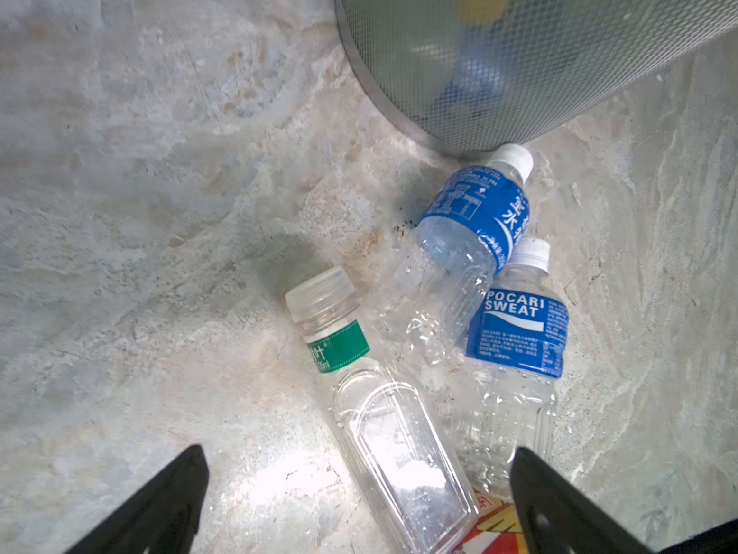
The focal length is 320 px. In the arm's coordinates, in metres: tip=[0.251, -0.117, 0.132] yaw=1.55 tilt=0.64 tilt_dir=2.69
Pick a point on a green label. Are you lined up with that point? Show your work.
Green label: at (344, 347)
Where the gripper would land if lowered vertically: (299, 379)
Error right in the image ≈ 0.019 m
Error up in the image ≈ 0.023 m
Image right, in the arm's axes = (cos(yaw), sin(yaw)) = (cos(1.55), sin(1.55)) = (0.021, 1.000)
Image up, in the arm's axes = (-sin(yaw), cos(yaw)) = (-1.000, 0.021)
Move = error right · image right + error up · image up = 0.019 · (0.021, 1.000) + 0.023 · (-1.000, 0.021) = (-0.023, 0.019) m
Target = tip + move = (0.251, -0.117) + (-0.023, 0.019) = (0.228, -0.098) m
Length of the move = √((-0.023)² + 0.019²) = 0.030 m
Lined up (within 0.02 m)? 0.030 ≥ 0.02, so no
